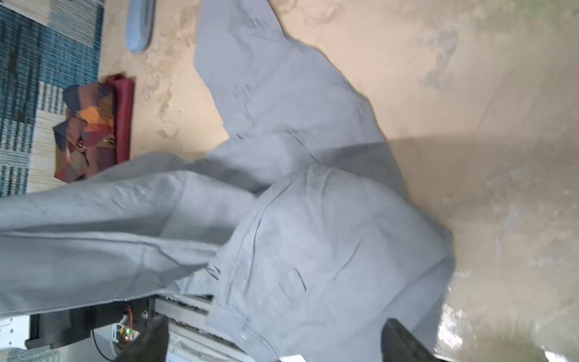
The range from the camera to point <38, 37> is 26.0 in.
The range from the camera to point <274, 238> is 9.5 in.
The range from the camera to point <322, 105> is 13.3 in.
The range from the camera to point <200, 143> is 17.8 in.
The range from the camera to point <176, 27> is 20.7 in.
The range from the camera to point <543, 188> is 9.0 in.
